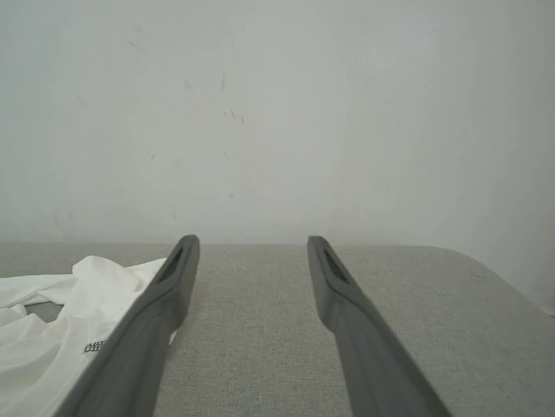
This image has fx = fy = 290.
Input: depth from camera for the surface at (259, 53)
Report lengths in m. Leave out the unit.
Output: 0.49
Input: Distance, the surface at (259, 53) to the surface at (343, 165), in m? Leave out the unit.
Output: 0.26
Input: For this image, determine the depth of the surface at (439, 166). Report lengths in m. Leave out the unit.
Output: 0.61
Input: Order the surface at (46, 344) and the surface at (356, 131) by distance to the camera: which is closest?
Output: surface at (46, 344)
